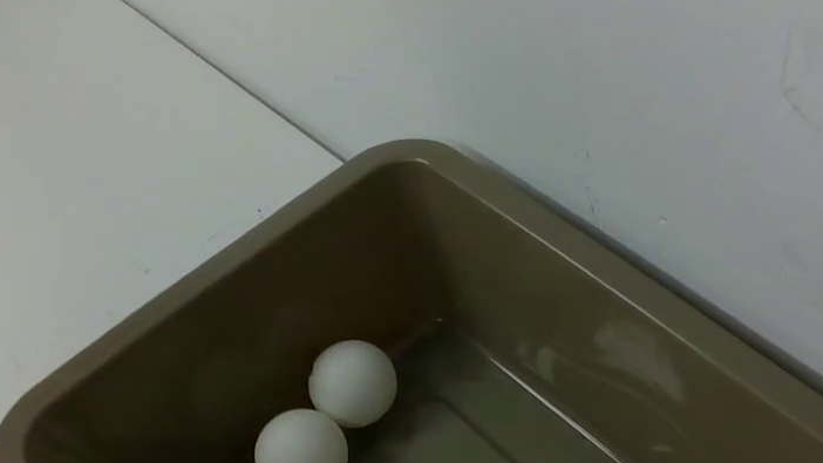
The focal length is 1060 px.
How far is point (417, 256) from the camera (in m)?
0.50
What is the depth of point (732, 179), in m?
0.34
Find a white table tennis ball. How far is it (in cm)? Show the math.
Position in the image: (352, 381)
Opposite edges: (317, 357), (390, 407)
Span in the image = sqrt((390 - 317)**2 + (407 - 357)**2) = 88 px
Actual span ~ 4.0 cm
Distance = focal length * actual span / span in the image = 1060 * 4.0 / 88 = 48.2 cm
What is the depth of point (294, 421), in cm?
46.4
